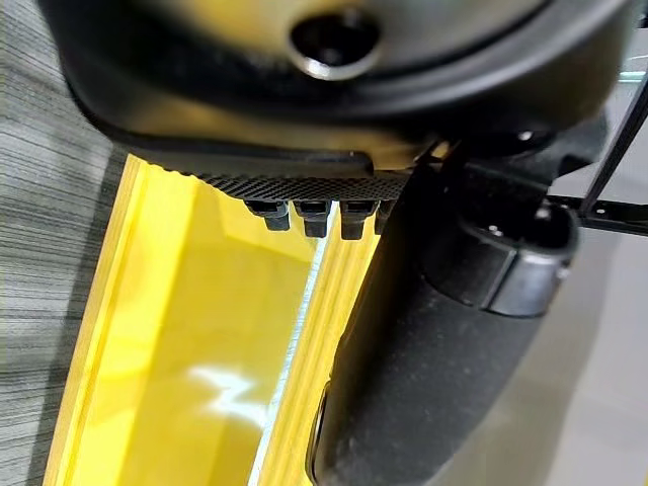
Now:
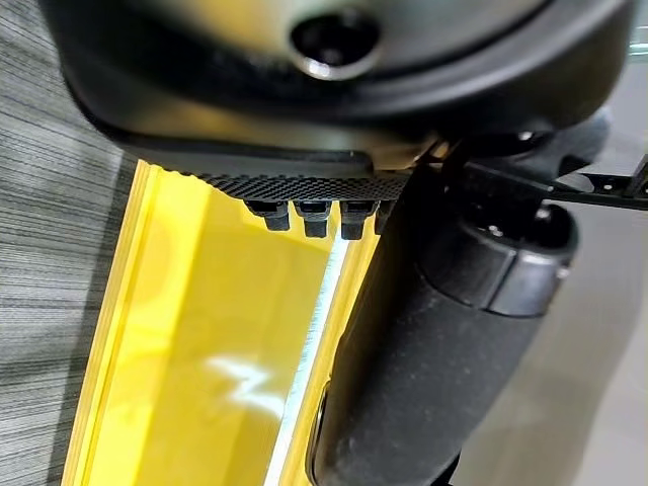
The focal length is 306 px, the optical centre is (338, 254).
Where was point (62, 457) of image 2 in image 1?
[40, 467]
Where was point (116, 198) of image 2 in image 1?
[99, 210]
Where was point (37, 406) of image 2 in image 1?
[16, 416]
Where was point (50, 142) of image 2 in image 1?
[33, 155]
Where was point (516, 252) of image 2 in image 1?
on the gripper
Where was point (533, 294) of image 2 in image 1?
on the gripper
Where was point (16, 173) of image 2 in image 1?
out of view
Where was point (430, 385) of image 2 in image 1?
on the gripper
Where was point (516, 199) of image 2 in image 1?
on the gripper
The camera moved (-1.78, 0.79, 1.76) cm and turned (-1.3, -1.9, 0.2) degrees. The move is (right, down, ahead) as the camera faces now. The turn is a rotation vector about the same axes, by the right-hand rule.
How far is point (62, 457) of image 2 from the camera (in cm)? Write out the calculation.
Same point in image 1: (40, 467)
Lens distortion: too large to triangulate
Depth by eye: about 60.1 cm
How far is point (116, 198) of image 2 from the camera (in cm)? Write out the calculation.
Same point in image 1: (99, 210)
Lens distortion: small
Without the rotation = (99, 210) rotated by (1.3, 1.9, -0.2) degrees = (114, 205)
Shift in y = 205 - 198 = 7 px, too small to triangulate
Depth by eye: about 57.0 cm
